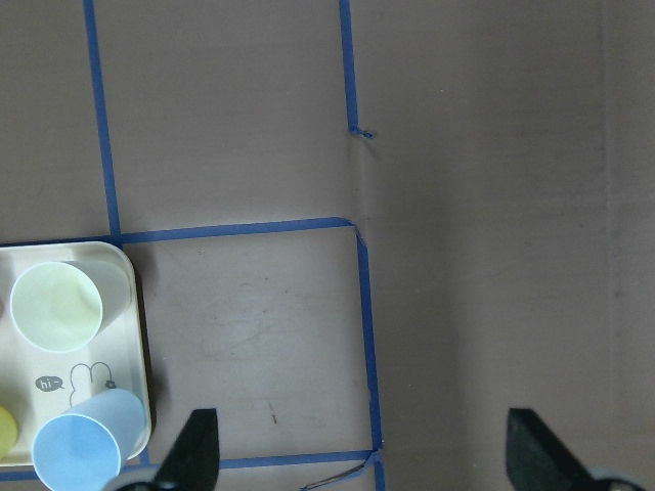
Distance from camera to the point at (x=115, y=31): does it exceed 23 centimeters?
yes
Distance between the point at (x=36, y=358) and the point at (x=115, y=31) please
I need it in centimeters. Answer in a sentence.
The vector from the point at (x=36, y=358) to the point at (x=115, y=31) has a length of 34 centimeters.
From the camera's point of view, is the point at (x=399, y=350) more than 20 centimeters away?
yes
